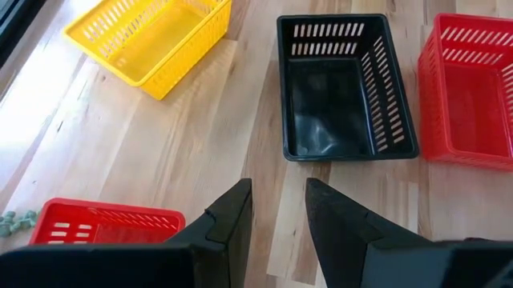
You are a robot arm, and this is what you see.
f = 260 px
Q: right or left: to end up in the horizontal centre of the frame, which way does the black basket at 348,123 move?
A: Left
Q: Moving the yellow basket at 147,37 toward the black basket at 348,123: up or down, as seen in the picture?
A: Down
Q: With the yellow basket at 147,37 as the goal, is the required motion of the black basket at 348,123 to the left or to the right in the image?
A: Left
